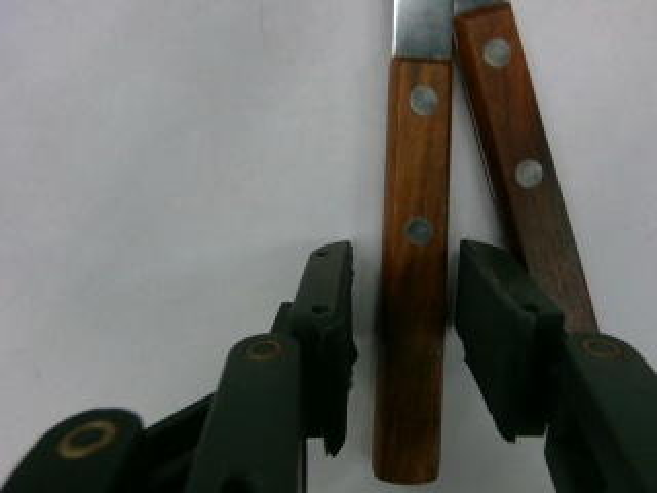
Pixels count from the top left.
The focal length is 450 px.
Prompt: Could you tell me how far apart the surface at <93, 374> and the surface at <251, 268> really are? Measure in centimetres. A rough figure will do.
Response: 5

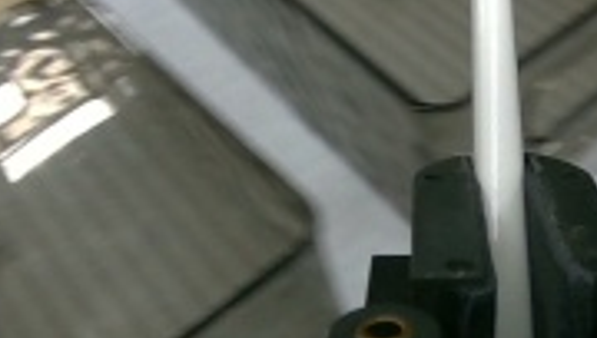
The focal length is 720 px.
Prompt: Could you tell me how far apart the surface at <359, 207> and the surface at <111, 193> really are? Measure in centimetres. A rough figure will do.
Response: 10

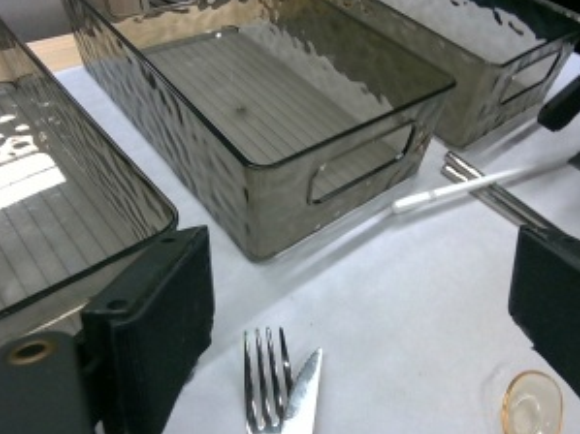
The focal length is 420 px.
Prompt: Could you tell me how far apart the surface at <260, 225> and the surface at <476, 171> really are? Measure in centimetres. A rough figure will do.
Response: 18

